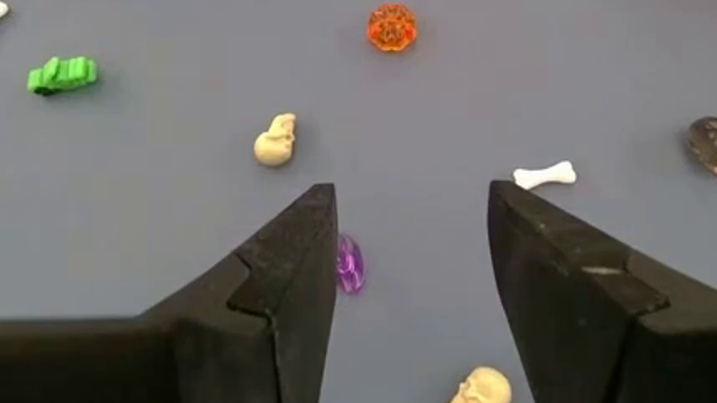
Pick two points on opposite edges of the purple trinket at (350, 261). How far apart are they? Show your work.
True span ~ 2.2 cm
Opposite edges: (350, 238), (350, 293)
Span in the image = 293 - 238 = 55 px
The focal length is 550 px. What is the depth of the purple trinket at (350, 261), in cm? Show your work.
Distance from the camera = focal length * true span / span in the image = 550 * 2.2 / 55 = 22.0 cm
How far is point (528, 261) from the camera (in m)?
0.085
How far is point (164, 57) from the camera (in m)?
0.269
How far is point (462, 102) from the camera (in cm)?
24.5
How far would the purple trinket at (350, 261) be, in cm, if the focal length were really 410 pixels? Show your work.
Distance from the camera = focal length * true span / span in the image = 410 * 2.2 / 55 = 16.4 cm
